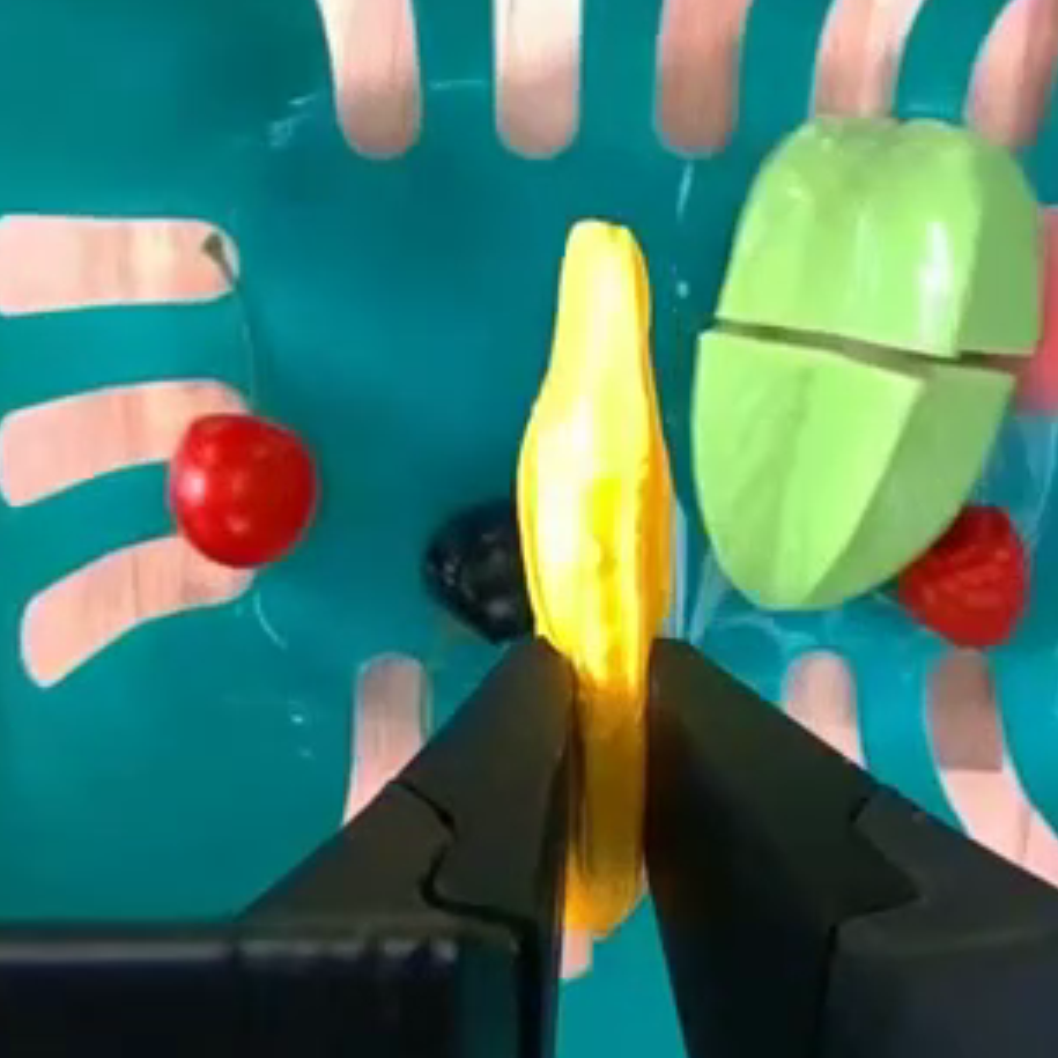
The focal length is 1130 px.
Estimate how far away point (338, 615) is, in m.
0.205
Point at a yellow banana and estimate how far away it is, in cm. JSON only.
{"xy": [601, 494], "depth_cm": 11.0}
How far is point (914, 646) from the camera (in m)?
0.207
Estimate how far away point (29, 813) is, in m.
0.154
